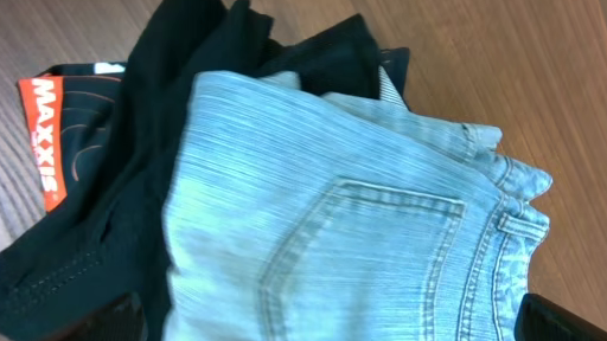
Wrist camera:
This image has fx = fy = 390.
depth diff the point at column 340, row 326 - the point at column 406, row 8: -4.4 inches
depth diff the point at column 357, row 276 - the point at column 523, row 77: -5.6 inches
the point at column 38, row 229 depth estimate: 9.6 inches
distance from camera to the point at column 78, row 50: 10.3 inches
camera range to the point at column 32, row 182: 10.0 inches
